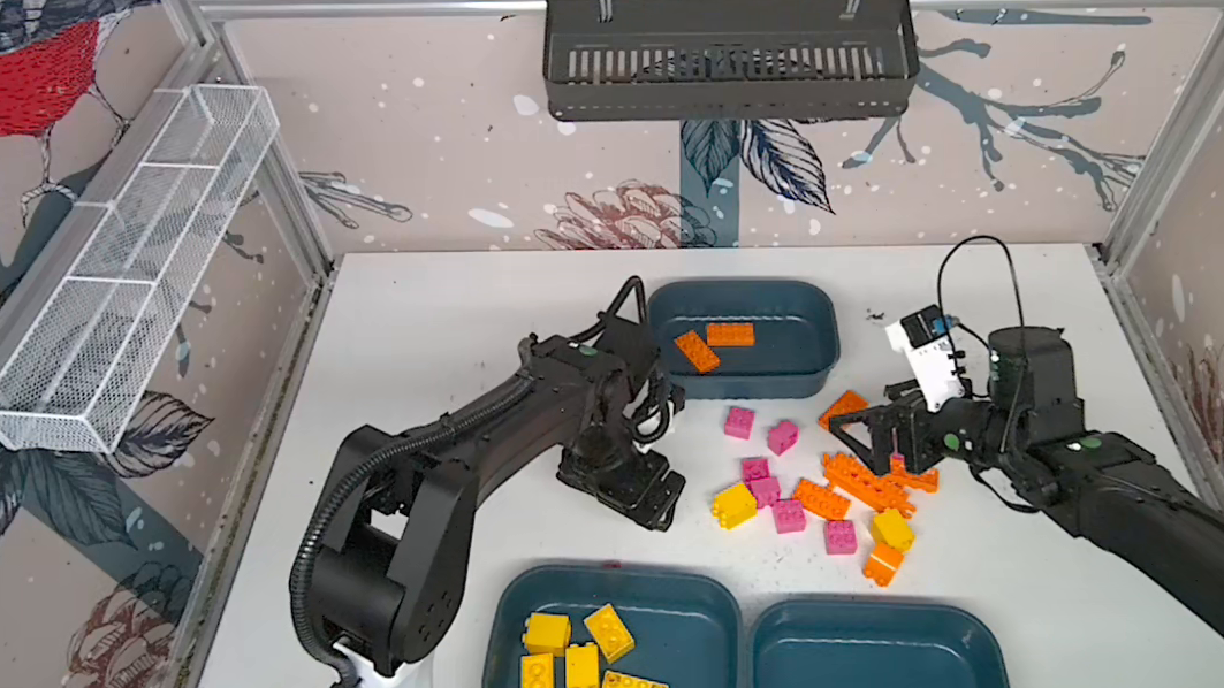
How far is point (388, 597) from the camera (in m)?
0.51
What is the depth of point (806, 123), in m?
1.15
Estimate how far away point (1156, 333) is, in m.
1.20
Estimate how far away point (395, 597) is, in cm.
50.4
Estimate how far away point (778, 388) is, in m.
1.07
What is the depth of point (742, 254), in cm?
127.8
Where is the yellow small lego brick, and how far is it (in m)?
(894, 529), 0.942 m
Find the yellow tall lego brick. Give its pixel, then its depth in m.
(583, 660), 0.839 m
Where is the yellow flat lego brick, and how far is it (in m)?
(605, 626), 0.874 m
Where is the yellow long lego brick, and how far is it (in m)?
(537, 672), 0.849 m
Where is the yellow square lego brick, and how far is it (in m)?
(737, 507), 0.958 m
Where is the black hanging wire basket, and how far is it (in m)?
(734, 60), 1.090 m
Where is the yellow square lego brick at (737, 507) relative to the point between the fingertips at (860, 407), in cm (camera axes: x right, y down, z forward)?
-12.1, 12.3, 8.8
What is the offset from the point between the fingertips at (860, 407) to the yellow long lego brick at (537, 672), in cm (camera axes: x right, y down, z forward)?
-33.3, 26.7, -2.0
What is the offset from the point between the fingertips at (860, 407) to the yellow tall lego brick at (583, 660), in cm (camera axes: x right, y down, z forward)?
-28.5, 25.1, -3.0
